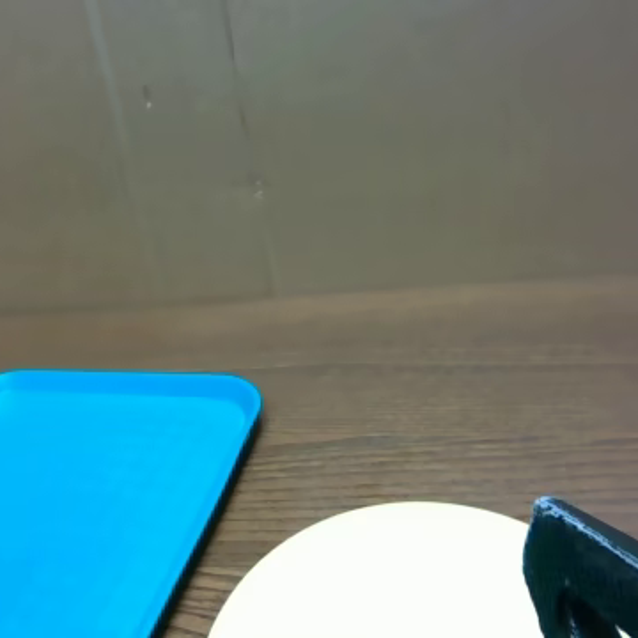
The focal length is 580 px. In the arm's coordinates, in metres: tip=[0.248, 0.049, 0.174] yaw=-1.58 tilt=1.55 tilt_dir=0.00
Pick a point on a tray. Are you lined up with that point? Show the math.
Tray: at (89, 458)
Spot straight below the gripper: below the picture
Error right in the picture: about -0.155 m
Error up in the picture: about 0.268 m
Picture right, in the arm's axes = (cos(yaw), sin(yaw)) = (cos(-1.58), sin(-1.58)) = (-0.009, -1.000)
Picture up, in the arm's axes = (-sin(yaw), cos(yaw)) = (1.000, -0.009)
Move = error right * picture right + error up * picture up = -0.155 * (-0.009, -1.000) + 0.268 * (1.000, -0.009) = (0.269, 0.153) m
New position = tip + move = (0.248, 0.049) + (0.269, 0.153) = (0.517, 0.202) m
Distance to move = sqrt(0.269^2 + 0.153^2) = 0.309 m
Lined up (within 0.02 m)? 0.309 >= 0.02, so no
